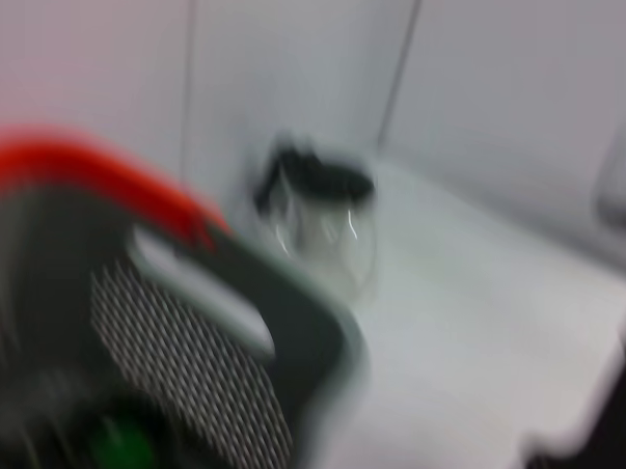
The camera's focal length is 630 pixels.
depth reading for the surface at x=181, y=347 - 0.42 m
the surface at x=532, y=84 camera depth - 0.75 m
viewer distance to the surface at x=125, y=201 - 0.39 m
